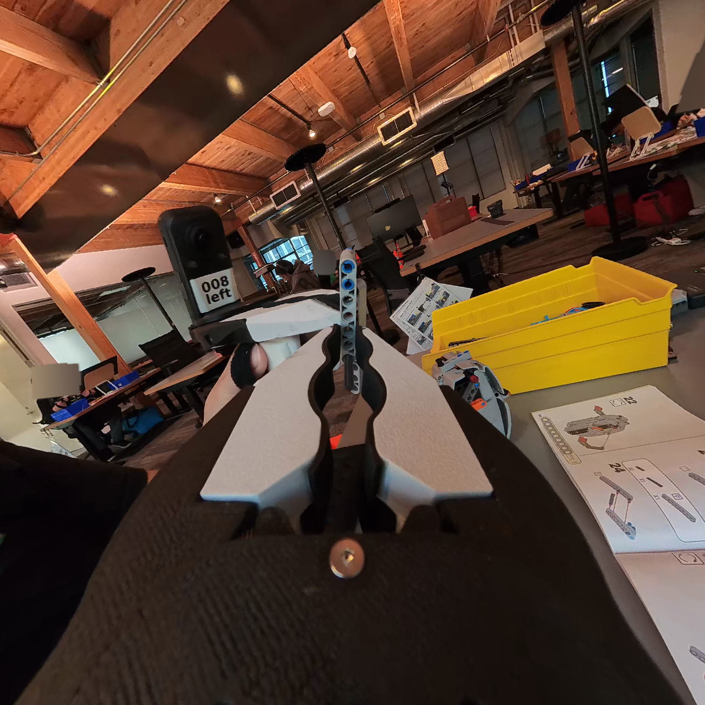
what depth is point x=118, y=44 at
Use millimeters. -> 2501 mm.
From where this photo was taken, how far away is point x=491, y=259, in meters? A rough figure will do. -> 3.82 m.
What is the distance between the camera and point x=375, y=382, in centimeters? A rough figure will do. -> 10 cm.
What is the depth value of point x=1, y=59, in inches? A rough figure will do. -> 92 in.
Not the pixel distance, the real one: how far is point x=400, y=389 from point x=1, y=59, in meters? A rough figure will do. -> 4.29 m.
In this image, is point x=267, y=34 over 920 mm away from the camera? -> Yes.
